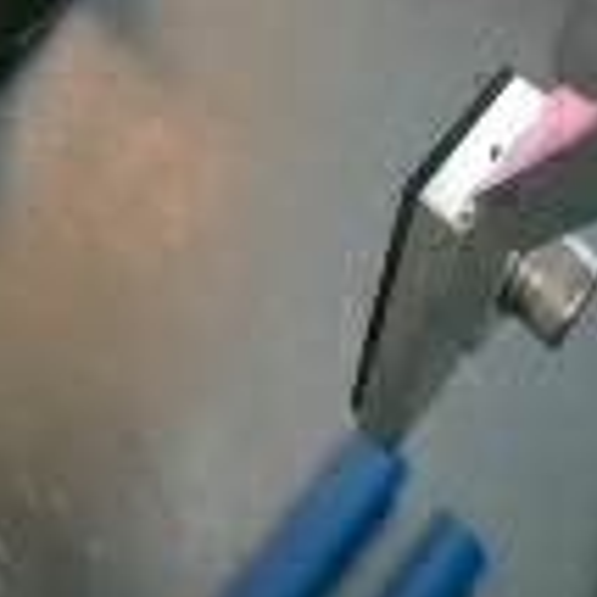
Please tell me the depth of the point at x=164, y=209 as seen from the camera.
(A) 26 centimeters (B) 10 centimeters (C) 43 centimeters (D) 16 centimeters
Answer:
A
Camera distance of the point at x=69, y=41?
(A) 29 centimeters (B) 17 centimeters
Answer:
A
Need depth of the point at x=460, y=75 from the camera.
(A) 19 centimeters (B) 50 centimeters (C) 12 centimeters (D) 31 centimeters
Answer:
D
